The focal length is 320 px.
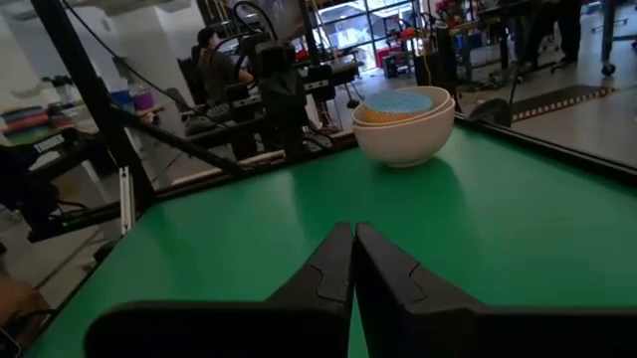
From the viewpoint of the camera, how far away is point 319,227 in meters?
0.46

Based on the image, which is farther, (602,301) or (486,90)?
(486,90)

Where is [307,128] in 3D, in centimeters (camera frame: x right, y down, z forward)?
(-3.1, -12.9, 80.8)

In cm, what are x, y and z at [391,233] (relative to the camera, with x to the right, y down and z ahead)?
(9.0, 6.6, 40.2)

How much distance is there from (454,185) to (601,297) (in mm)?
236

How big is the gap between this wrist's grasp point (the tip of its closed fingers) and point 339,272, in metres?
0.04

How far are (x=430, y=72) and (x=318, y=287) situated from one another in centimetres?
399.3

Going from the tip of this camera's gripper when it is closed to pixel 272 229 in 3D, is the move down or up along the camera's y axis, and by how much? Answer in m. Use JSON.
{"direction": "down", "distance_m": 0.055}

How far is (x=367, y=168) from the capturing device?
24.07 inches

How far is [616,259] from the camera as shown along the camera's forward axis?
0.28m

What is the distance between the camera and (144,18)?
357.7cm

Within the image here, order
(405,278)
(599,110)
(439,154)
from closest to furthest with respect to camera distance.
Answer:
(405,278) → (439,154) → (599,110)

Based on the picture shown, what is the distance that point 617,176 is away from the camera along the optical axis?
1.255 feet

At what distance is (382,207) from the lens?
0.47 metres

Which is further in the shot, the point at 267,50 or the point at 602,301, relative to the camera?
the point at 267,50

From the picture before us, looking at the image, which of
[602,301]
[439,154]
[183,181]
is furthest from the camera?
[183,181]

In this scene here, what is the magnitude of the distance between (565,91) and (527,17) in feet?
3.37

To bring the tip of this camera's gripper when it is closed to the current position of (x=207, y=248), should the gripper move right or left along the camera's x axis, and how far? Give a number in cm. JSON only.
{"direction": "left", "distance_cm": 18.0}

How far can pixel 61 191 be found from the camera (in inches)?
31.99

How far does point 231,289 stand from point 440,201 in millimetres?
292

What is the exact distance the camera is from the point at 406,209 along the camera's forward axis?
1.461 ft

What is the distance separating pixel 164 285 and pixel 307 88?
1.279 ft

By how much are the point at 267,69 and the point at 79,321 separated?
1.483 feet

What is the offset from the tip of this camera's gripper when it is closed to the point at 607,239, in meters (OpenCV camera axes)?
(0.263, 0.037, 0.194)

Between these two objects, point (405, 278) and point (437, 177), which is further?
point (437, 177)

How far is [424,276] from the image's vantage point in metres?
0.07

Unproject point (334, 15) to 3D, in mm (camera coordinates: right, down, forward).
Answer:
(195, -2103, 4091)
